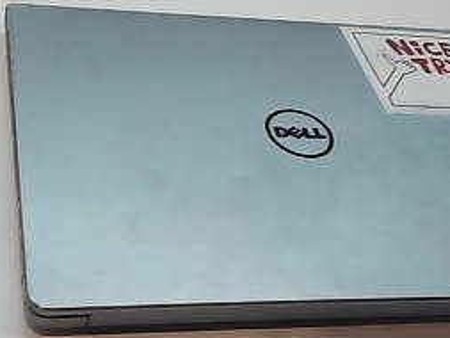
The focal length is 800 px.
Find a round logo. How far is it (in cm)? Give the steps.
Position in the image: (296, 130)
Opposite edges: (265, 120), (331, 146)
Span in pixels = sqrt((331 - 265)^2 + (146 - 120)^2) = 71 px
Physical span: about 4.0 cm
Depth = focal length * physical span / span in pixels = 800 * 4.0 / 71 = 45.1 cm
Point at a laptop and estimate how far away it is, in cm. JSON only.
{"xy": [225, 169], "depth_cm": 43.3}
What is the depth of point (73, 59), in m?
0.48
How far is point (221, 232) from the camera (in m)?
0.40
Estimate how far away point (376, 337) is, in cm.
39.5
